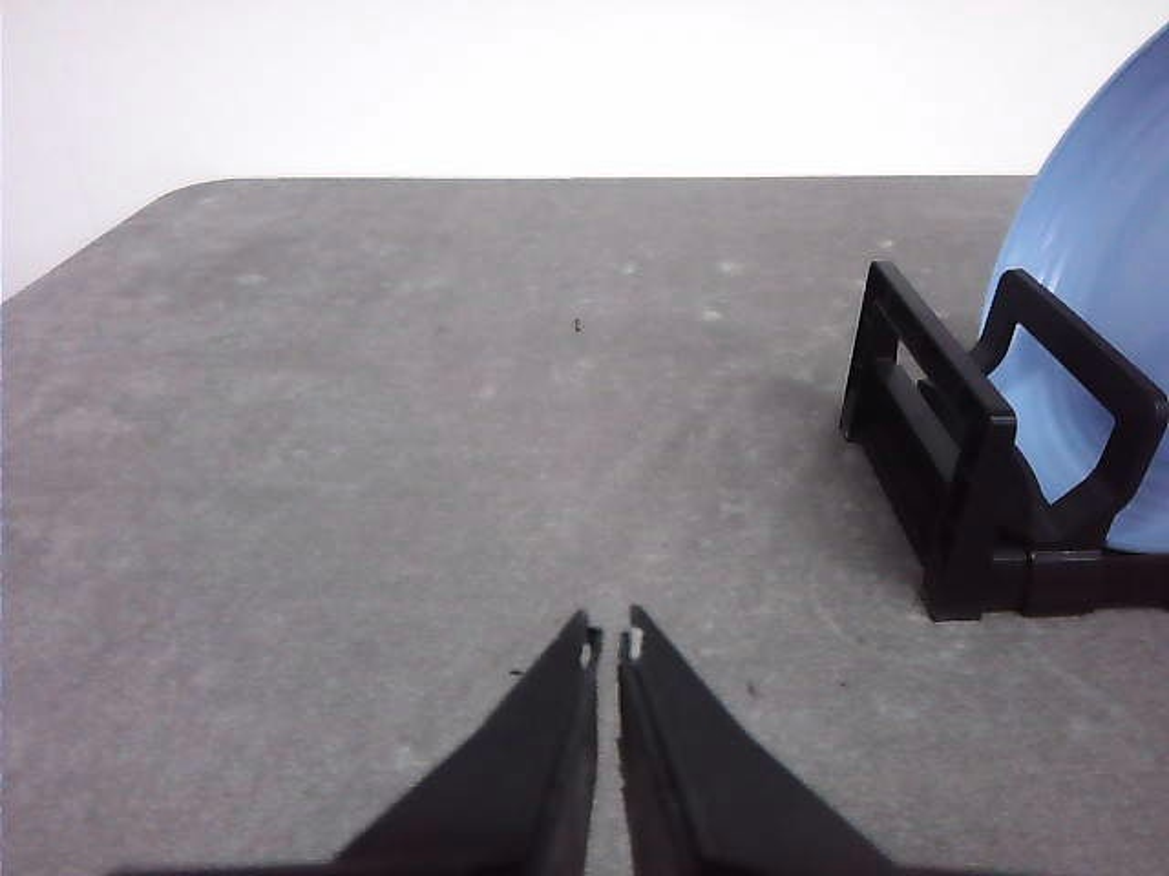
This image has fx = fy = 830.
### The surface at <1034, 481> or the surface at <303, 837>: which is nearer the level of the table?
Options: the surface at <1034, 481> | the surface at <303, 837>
the surface at <303, 837>

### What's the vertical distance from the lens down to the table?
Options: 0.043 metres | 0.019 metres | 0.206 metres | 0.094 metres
0.206 metres

